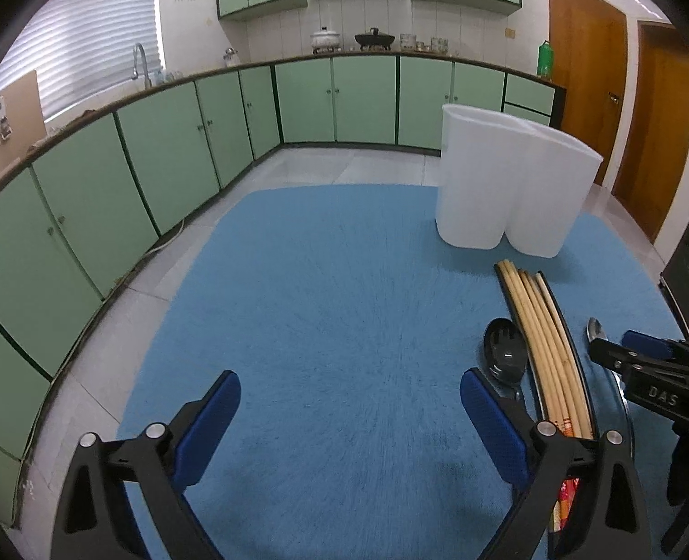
(1) Camera distance of the point at (509, 460) (metres)?
Solution: It's about 0.06 metres away.
(2) Need the closer of the point at (517, 446) and the point at (493, 396) to the camera.
Solution: That's the point at (517, 446).
(3) What's the spatial distance between the point at (509, 460) and the point at (383, 85) (metres)?
Solution: My estimate is 2.03 metres.
(4) the point at (383, 85) further than 3 metres from cam
Solution: no
(5) Quick one: the point at (276, 187) or the point at (507, 297), which is farther out from the camera?
Solution: The point at (276, 187) is further away.
(6) I'd like the distance from the camera to the point at (241, 92). Answer in metres.
Solution: It's about 1.38 metres away.
